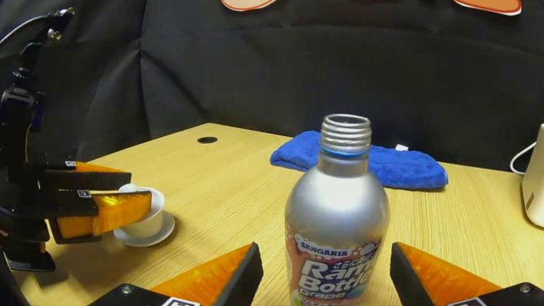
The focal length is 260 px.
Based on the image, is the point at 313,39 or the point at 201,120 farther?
the point at 201,120

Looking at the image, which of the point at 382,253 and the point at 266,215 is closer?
the point at 382,253

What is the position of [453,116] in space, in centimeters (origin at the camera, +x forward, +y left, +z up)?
(37.4, -33.4, 7.7)

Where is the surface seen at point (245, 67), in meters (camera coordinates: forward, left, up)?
(0.569, 0.070, 0.228)

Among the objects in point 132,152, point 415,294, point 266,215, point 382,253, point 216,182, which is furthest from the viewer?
point 132,152

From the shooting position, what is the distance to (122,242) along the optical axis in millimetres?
247

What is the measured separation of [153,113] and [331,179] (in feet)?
2.774

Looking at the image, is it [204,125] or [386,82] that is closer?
[386,82]

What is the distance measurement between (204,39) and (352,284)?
2.252 feet

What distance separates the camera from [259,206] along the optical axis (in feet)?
1.109

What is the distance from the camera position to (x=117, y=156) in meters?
0.530

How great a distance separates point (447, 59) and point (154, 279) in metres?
0.562

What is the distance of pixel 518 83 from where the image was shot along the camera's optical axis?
10.44 inches

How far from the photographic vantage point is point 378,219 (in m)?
0.115

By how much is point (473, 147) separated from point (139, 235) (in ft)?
1.885

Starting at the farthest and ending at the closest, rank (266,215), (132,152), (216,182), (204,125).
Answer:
(204,125), (132,152), (216,182), (266,215)

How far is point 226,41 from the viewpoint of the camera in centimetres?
57.0

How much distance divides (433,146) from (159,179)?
0.524 metres

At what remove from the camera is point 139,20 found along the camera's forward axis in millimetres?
677

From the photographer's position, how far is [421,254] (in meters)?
0.114

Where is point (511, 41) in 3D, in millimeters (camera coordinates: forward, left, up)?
(238, -398, 222)

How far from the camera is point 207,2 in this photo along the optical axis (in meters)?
0.556

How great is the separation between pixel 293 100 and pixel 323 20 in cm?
20.9
